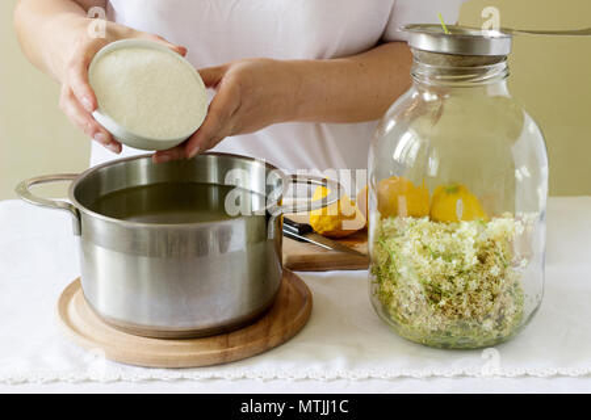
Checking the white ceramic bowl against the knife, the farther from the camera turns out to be the knife.
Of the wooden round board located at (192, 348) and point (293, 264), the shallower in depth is the wooden round board located at (192, 348).
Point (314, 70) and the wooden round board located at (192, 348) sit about 15.4 in from each other.
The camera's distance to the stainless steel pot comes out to 37.1 in.
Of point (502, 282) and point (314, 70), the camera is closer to point (502, 282).
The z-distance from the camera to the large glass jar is 39.3 in.
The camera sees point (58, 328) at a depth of 40.2 in.
